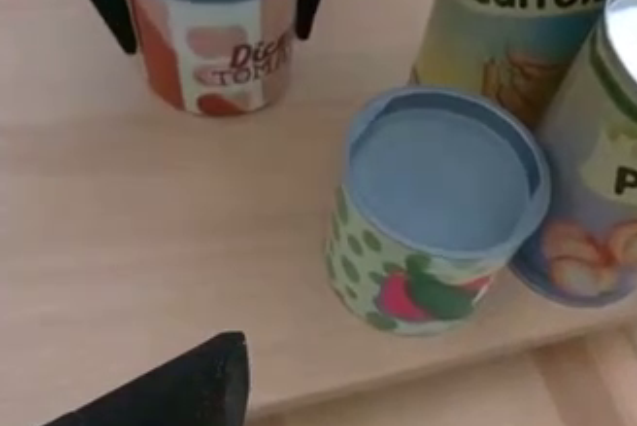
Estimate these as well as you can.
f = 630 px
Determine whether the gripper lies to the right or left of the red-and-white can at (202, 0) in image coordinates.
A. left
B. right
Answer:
B. right
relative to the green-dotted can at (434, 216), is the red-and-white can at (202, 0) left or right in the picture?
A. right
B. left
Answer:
B. left
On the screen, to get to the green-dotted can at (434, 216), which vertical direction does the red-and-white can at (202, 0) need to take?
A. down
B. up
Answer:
A. down
